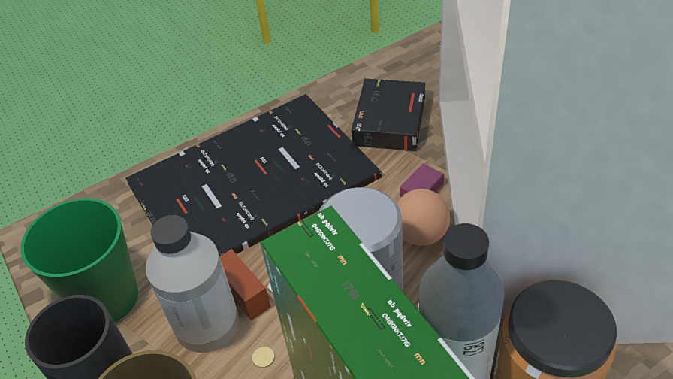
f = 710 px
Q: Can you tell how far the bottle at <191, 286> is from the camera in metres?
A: 0.581 m.
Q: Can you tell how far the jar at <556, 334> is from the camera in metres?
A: 0.509 m.
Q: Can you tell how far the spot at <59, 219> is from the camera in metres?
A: 0.661 m.
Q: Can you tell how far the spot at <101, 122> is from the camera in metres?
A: 2.252 m.
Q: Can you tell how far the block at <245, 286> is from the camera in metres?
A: 0.661 m.
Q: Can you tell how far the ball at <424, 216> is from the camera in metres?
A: 0.678 m.
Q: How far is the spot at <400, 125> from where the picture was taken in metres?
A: 0.799 m.
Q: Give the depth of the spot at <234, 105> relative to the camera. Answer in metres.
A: 2.259 m.
